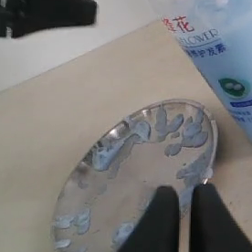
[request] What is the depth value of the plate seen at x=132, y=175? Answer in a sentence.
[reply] The plate seen at x=132, y=175 is at a depth of 47.9 cm.
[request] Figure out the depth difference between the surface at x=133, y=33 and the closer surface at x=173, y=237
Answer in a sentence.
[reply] The depth of the surface at x=133, y=33 minus the depth of the surface at x=173, y=237 comes out to 68.9 cm.
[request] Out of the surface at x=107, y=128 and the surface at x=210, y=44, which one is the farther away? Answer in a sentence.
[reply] Comparing how far the surface at x=107, y=128 and the surface at x=210, y=44 are from the camera, the farther is the surface at x=107, y=128.
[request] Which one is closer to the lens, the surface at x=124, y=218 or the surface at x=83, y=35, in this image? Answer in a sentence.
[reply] Comparing the surface at x=124, y=218 with the surface at x=83, y=35, the nearer to the camera is the surface at x=124, y=218.
